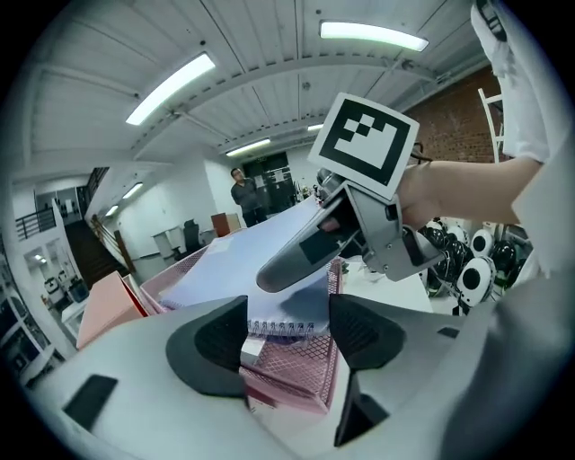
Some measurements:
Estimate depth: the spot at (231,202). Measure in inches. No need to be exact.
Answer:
Relative to the camera, the spot at (231,202) sits at a depth of 150 in.
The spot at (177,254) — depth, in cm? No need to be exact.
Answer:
The spot at (177,254) is at a depth of 273 cm.
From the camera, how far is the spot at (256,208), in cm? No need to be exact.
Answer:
The spot at (256,208) has a depth from the camera of 242 cm.
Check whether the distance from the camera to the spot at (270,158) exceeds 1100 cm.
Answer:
No.
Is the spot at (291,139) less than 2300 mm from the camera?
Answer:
No.
